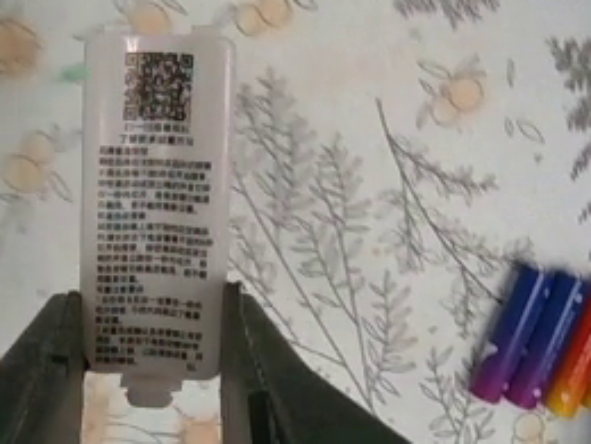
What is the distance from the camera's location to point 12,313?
0.905 feet

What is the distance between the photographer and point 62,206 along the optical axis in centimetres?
27.0

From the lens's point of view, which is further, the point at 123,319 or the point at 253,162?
the point at 253,162

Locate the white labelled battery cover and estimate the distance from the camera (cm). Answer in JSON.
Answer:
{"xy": [157, 190], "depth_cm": 13.9}

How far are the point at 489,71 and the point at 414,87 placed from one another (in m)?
0.022

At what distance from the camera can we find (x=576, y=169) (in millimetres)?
275

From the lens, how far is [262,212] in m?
0.273

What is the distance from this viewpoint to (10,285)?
0.274 m

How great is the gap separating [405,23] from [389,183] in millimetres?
47

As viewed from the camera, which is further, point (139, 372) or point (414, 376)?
point (414, 376)

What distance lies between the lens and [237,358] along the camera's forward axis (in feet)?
0.382

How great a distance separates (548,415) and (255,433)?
0.217 meters

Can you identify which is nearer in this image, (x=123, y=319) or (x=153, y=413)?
(x=123, y=319)

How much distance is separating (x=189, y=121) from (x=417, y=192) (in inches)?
5.75

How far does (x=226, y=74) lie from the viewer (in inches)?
5.40

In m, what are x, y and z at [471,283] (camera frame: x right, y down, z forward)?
(0.052, 0.018, 0.280)

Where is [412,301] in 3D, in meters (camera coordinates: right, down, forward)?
(0.035, 0.024, 0.280)

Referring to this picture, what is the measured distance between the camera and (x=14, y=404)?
9.3 centimetres
